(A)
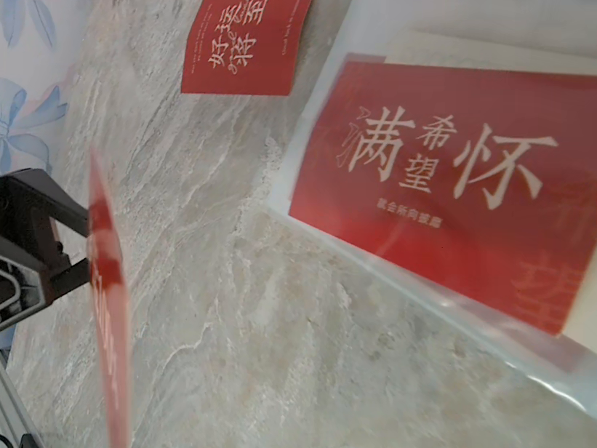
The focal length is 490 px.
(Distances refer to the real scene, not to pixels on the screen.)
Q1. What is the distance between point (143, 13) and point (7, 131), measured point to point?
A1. Roughly 30.1 centimetres in a straight line.

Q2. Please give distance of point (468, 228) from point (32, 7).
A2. Somewhere around 69.5 centimetres.

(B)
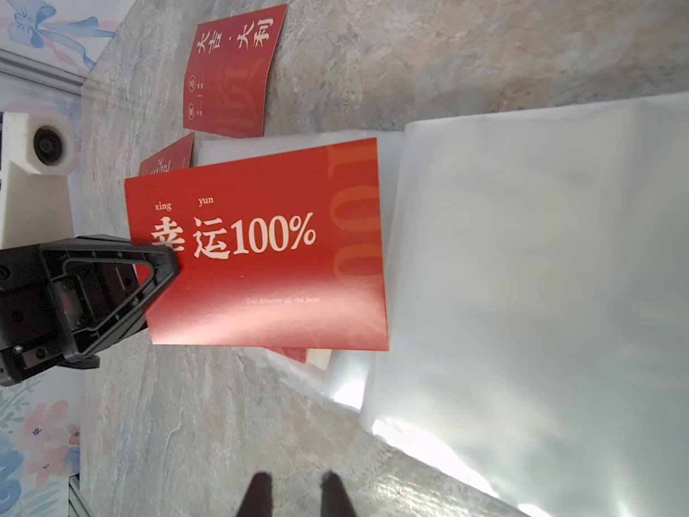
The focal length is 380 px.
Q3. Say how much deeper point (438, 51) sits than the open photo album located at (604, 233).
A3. About 6.3 centimetres.

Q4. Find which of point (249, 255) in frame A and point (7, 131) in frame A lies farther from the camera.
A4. Point (7, 131) in frame A is the more distant one.

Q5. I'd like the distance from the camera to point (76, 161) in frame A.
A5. Roughly 60.8 centimetres from the viewpoint.

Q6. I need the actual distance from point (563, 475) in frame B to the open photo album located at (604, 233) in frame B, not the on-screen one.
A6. About 8.4 centimetres apart.

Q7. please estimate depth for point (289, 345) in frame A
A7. Approximately 33.8 centimetres.

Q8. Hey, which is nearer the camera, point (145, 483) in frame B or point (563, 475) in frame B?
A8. Point (563, 475) in frame B, it seems.

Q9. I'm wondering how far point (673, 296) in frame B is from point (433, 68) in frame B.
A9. They're about 14.1 centimetres apart.

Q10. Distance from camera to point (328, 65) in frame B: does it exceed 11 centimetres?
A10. yep

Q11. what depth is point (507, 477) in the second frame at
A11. The depth is 15.7 centimetres.

